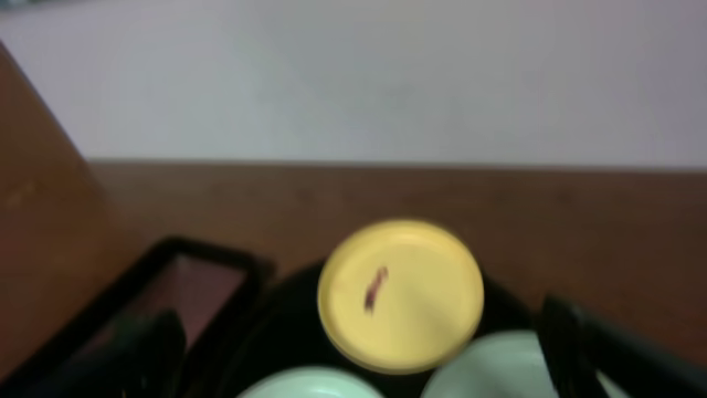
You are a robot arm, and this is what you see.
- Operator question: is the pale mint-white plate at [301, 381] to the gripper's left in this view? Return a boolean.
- true
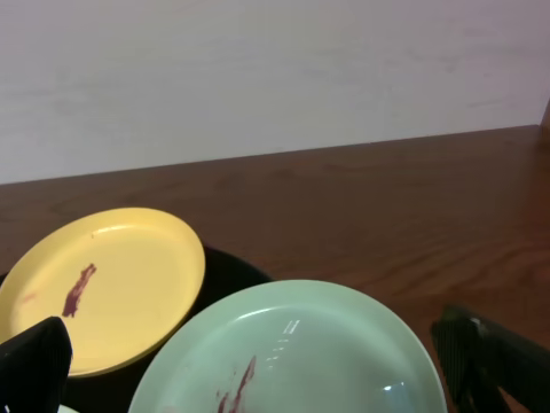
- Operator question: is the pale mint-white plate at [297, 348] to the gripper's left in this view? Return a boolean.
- false
